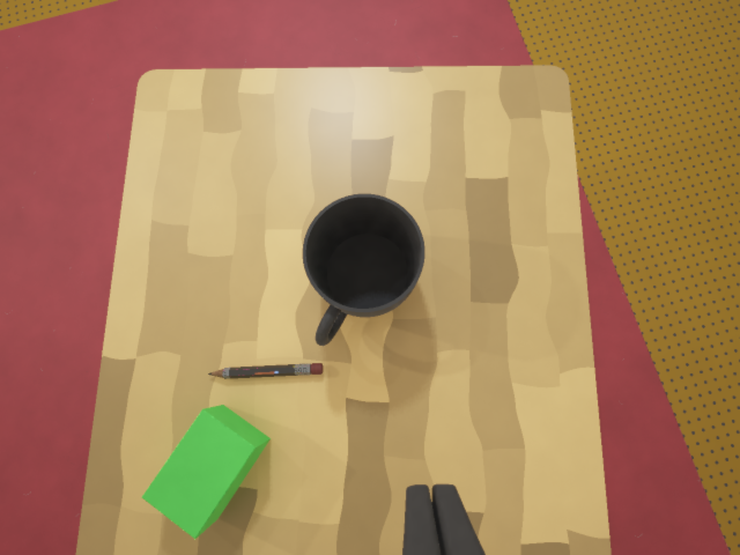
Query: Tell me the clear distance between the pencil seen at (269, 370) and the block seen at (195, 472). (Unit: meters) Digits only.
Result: 0.02
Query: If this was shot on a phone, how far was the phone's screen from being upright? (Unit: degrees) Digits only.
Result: 78
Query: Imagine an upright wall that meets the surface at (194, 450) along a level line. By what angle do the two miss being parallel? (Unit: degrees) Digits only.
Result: 90
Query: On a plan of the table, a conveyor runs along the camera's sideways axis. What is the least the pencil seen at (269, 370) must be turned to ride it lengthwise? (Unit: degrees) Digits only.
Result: 3
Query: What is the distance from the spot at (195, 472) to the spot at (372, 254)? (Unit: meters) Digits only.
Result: 0.23
